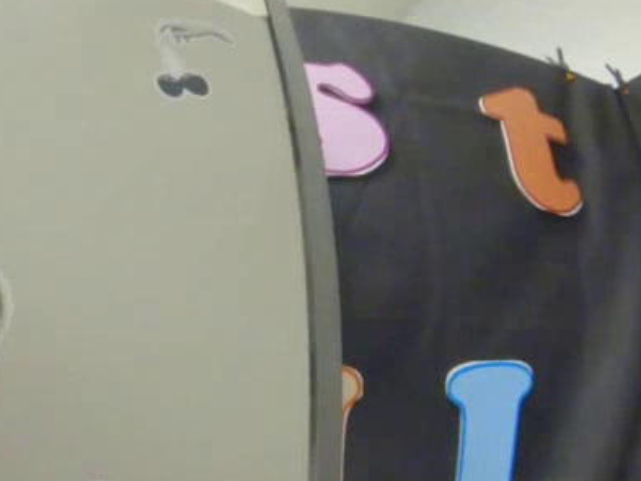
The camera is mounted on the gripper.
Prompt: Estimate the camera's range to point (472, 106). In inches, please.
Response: 35.0 inches.

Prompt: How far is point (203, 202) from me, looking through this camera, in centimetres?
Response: 27.4 centimetres.

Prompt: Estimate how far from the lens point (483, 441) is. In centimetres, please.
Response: 71.5 centimetres.

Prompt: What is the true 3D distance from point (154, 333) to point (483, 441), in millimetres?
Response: 651 millimetres.

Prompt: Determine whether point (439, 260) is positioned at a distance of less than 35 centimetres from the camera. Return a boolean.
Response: False

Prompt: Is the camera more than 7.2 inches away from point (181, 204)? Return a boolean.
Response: True

